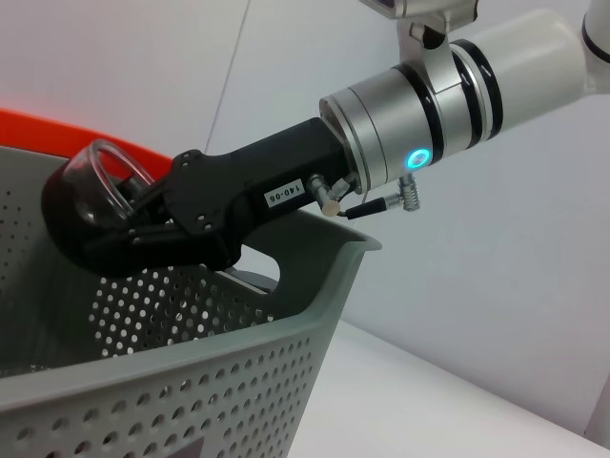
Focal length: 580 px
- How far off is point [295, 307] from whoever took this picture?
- ~37.1cm
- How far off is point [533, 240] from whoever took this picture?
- ~76.8cm
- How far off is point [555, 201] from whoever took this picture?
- ~75.7cm
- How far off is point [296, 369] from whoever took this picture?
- ~28.8cm
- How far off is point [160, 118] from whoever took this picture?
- ~49.3cm
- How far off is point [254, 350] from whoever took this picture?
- ~22.1cm
